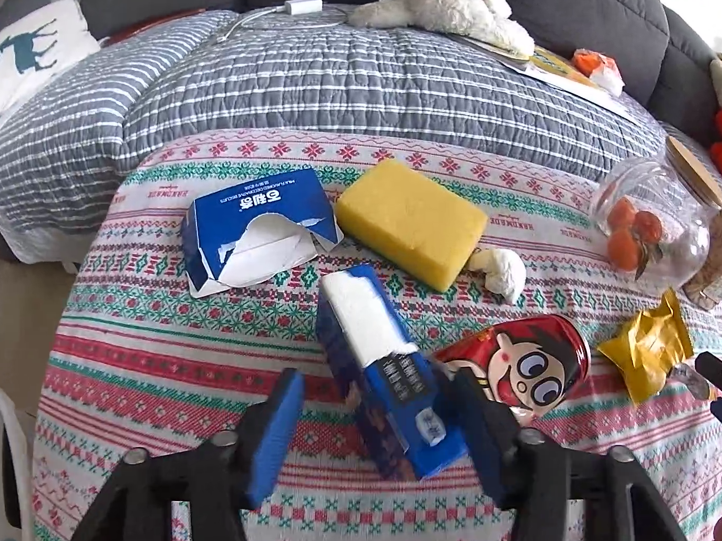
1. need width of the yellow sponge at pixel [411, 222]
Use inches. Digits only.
3.4
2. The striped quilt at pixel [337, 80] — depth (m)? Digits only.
0.262
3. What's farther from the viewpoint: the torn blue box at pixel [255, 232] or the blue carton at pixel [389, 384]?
torn blue box
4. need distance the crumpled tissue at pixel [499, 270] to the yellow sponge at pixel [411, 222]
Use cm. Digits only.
6.4
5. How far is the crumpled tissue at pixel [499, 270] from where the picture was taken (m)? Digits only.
0.198
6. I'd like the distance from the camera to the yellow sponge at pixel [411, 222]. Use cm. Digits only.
19.1
